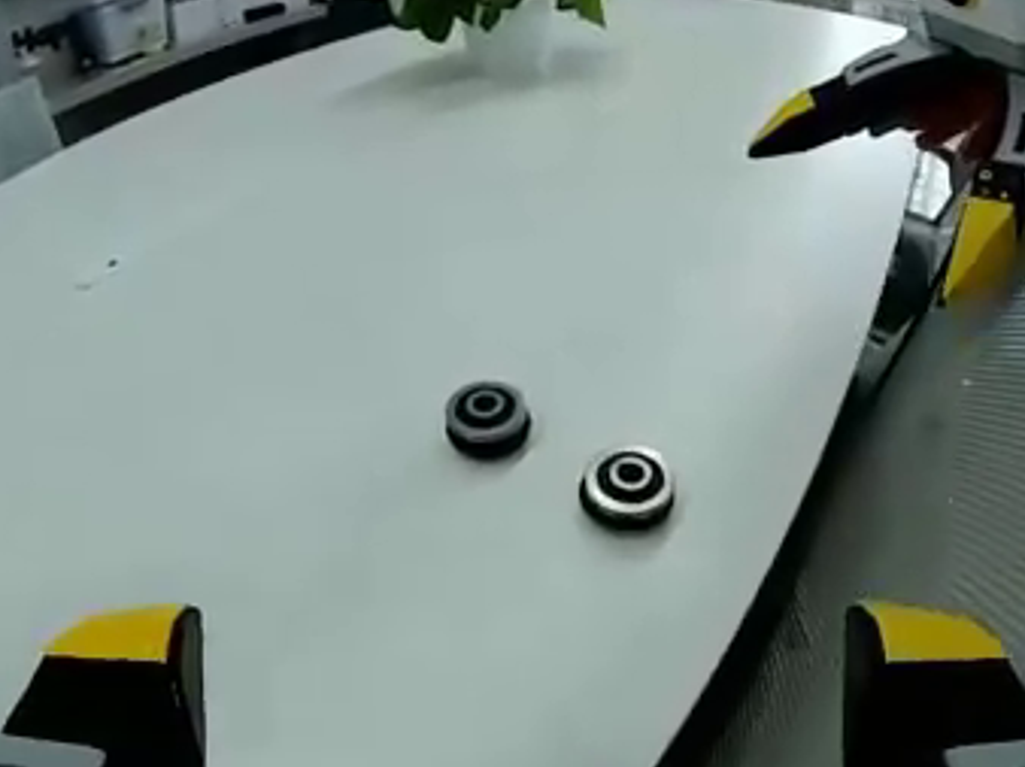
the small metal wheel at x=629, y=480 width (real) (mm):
42
